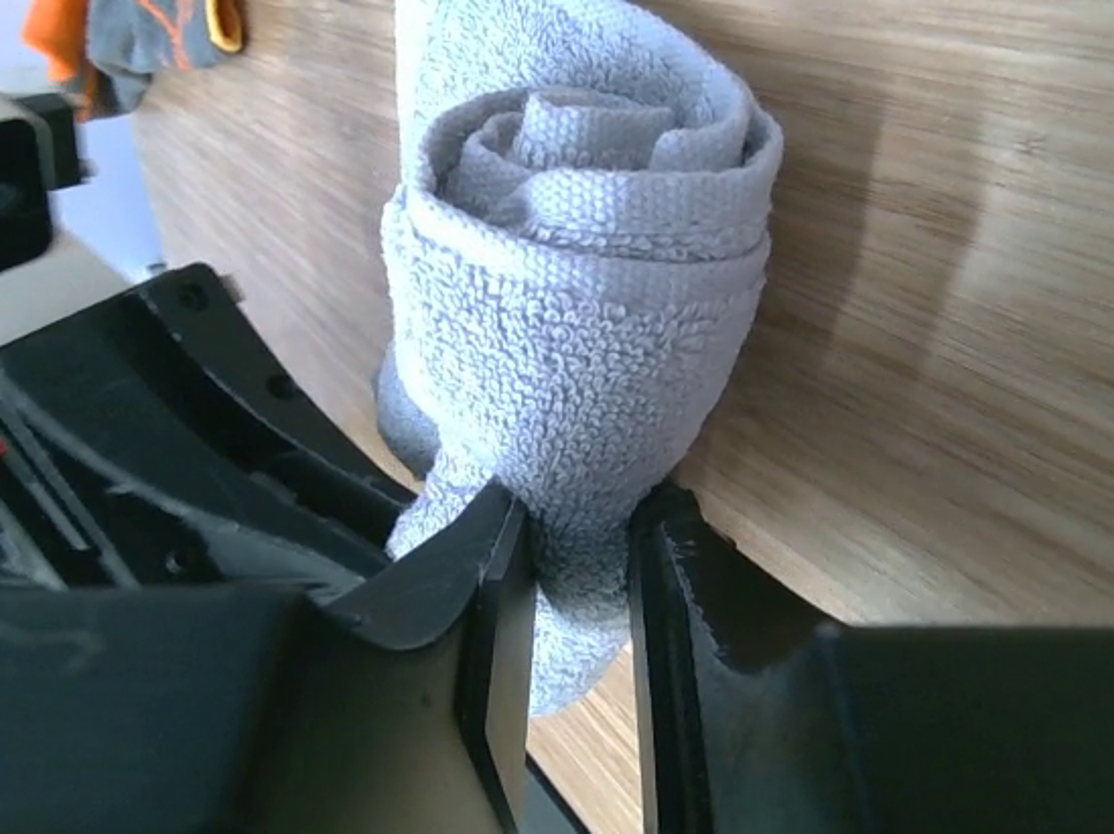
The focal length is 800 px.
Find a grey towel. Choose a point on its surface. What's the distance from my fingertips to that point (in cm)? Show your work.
Where the fingertips would meet: pixel (584, 480), depth ~ 14.9 cm
Grey towel: pixel (577, 228), depth ~ 9.9 cm
Forward = object depth - fingertip depth = 9.9 - 14.9 = -5.0 cm
Right of the fingertips ~ 0.0 cm
Down from the fingertips ~ -3.7 cm
Distance = sqrt(forward**2 + right**2 + down**2) = sqrt((-5.0)**2 + 0.0**2 + (-3.7)**2) = 6.2 cm
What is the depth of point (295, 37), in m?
0.26
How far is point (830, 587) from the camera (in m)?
0.14
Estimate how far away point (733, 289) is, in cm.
10.5
